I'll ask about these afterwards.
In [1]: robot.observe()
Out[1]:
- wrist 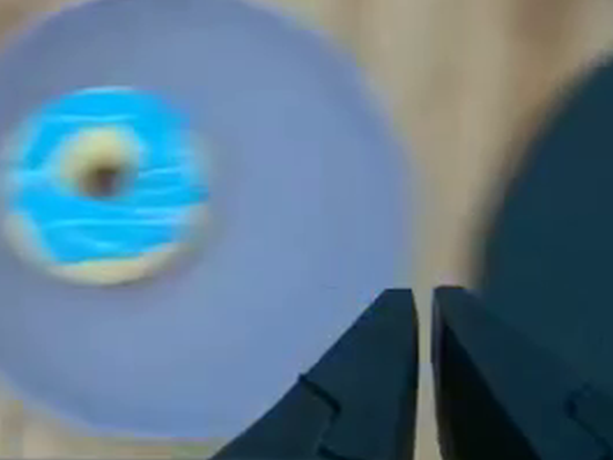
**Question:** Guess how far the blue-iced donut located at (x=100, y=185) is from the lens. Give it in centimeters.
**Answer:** 30.3 cm

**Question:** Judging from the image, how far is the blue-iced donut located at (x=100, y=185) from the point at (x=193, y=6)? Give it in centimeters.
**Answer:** 9.9 cm

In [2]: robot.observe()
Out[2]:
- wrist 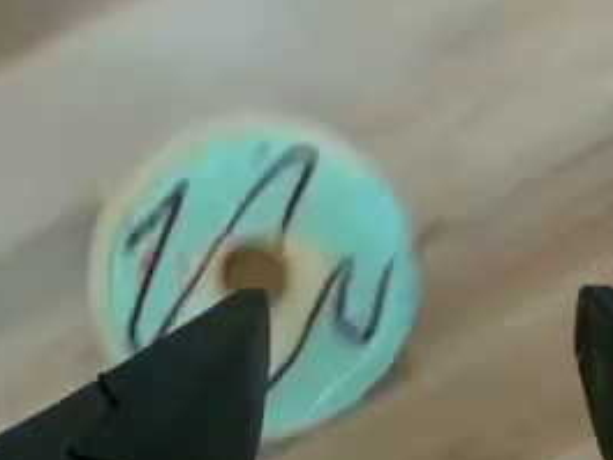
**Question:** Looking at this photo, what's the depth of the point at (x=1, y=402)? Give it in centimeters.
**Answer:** 21.4 cm

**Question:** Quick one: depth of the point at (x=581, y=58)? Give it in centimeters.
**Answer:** 21.5 cm

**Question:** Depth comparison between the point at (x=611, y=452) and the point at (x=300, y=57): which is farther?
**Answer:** the point at (x=300, y=57)

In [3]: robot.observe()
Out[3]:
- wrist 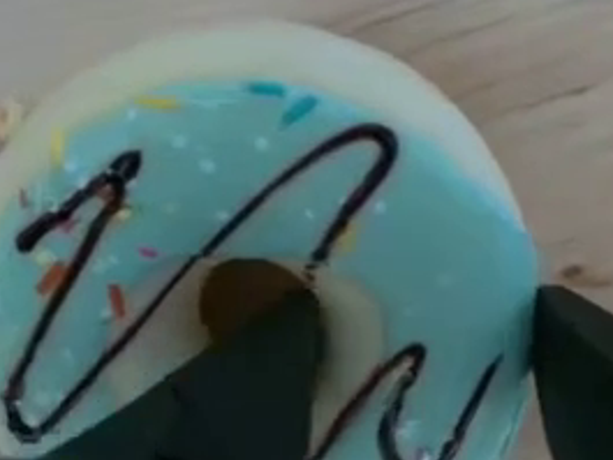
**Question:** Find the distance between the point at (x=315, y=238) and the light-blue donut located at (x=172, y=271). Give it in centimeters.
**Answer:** 1.9 cm

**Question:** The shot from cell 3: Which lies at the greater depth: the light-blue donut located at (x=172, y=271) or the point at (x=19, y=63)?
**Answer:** the point at (x=19, y=63)

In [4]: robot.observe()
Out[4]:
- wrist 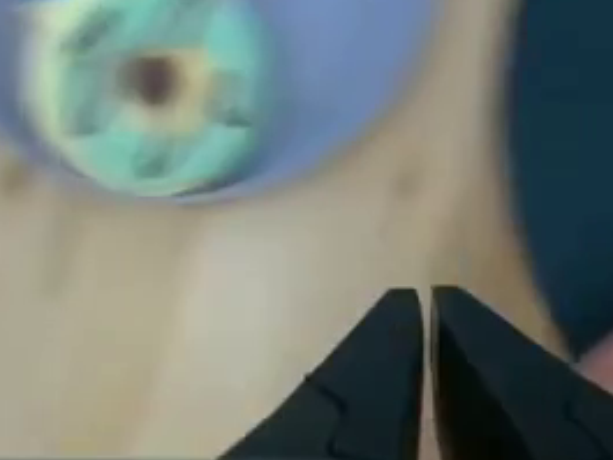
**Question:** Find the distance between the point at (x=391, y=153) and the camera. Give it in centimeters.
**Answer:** 29.3 cm

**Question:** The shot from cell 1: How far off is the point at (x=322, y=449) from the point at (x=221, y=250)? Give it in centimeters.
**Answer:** 27.2 cm

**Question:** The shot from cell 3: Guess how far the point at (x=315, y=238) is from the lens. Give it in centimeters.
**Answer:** 9.7 cm

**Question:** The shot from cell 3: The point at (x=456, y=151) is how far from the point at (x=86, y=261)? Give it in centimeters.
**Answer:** 5.0 cm

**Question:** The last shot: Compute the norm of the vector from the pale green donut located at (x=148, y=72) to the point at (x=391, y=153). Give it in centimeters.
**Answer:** 9.6 cm

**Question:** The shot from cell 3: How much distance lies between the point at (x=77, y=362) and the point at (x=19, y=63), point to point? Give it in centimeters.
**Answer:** 5.1 cm

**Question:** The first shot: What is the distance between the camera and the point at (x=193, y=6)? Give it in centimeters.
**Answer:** 34.3 cm

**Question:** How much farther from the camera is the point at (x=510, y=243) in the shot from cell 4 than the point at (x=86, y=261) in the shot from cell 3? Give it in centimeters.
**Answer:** 18.5 cm

